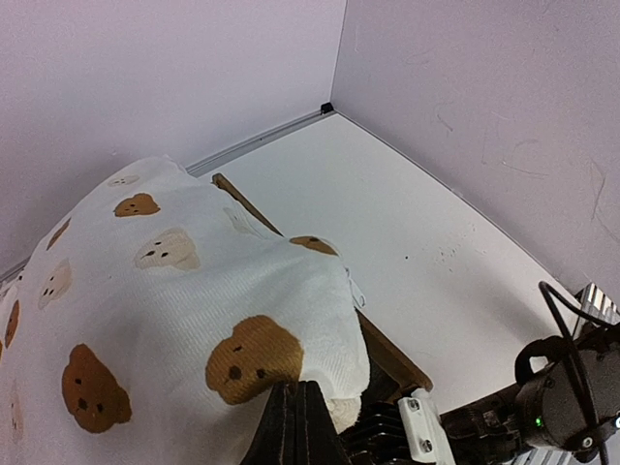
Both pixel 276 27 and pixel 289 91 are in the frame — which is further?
pixel 289 91

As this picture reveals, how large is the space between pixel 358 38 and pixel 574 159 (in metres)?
0.50

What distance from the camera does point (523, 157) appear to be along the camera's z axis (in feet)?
1.64

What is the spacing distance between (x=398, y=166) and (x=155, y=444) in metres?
0.65

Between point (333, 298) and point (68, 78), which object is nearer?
point (333, 298)

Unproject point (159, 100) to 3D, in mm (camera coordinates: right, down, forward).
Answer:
(-234, -209, 482)

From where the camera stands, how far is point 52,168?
40.6 centimetres

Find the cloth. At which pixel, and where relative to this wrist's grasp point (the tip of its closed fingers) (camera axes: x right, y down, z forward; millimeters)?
(174, 291), offset (-65, -20, 66)

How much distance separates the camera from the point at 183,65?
1.540 feet

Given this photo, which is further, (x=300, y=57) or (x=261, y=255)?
(x=300, y=57)

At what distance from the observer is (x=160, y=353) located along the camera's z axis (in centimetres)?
13.8

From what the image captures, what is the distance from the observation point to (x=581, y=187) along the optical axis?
0.43m

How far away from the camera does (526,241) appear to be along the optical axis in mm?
560

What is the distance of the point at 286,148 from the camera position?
0.67 metres

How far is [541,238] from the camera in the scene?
53.6 centimetres

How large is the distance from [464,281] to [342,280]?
0.44 metres

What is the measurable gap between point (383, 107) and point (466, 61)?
0.23 metres

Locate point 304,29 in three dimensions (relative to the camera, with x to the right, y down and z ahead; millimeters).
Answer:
(8, -400, 587)
